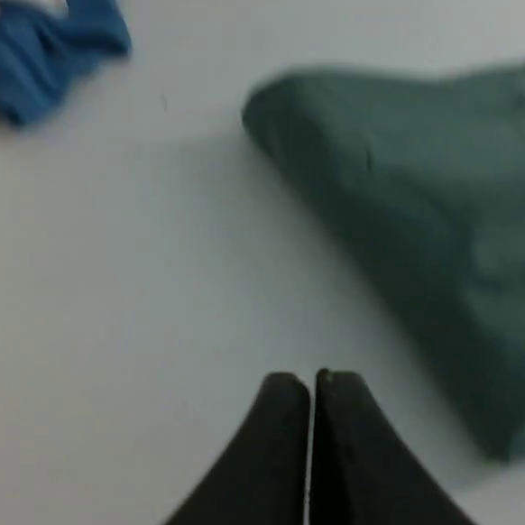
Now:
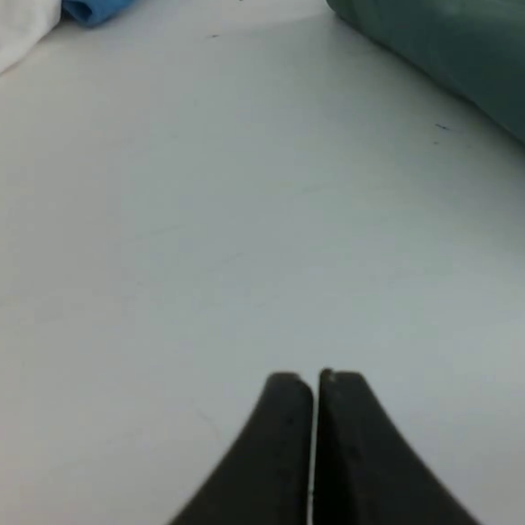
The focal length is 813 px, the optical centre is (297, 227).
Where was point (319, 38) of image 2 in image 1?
[235, 162]
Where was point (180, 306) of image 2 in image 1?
[87, 458]
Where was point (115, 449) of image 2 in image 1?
out of view
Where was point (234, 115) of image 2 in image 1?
[149, 247]
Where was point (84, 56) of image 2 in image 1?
[12, 163]
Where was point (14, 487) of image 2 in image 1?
out of view
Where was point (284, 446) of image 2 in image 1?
on the gripper
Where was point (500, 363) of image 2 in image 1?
out of view
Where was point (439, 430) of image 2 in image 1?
out of view
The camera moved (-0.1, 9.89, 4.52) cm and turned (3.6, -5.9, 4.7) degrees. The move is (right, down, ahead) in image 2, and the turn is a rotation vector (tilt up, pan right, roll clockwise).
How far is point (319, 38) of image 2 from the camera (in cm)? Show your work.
In image 1: (235, 162)
Lens distortion: small
Corrected for the turn = (235, 162) rotated by (-3.6, 5.9, -4.7) degrees = (316, 215)
Disparity in y = 215 - 38 = 177 px
Pixels from centre = 215 - 227 = -12 px
Depth = (focal length * move down - pixels from centre * move ahead) / disparity = (813 * 9.89 - (-12) * 4.52) / 177 = (8040.57 - (-54.24)) / 177 = 8094.81 / 177 = 45.7 cm
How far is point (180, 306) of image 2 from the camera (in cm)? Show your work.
In image 1: (87, 458)
Lens distortion: small
Corrected for the turn = (87, 458) rotated by (-3.6, 5.9, -4.7) degrees = (192, 522)
Disparity in y = 522 - 306 = 216 px
Pixels from centre = 522 - 227 = 295 px
Depth = (focal length * move down - pixels from centre * move ahead) / disparity = (813 * 9.89 - 295 * 4.52) / 216 = (8040.57 - 1333.4) / 216 = 6707.17 / 216 = 31.1 cm
